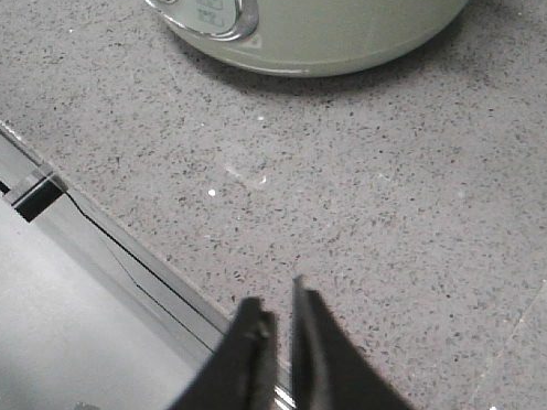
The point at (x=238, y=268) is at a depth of 30.4 cm.
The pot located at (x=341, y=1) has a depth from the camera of 29.1 cm.
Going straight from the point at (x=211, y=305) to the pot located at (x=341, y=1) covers 17.9 cm.
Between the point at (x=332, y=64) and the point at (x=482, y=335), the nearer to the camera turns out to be the point at (x=482, y=335).
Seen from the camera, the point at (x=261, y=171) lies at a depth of 33.4 cm.
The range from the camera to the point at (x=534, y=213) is 31.1 cm.
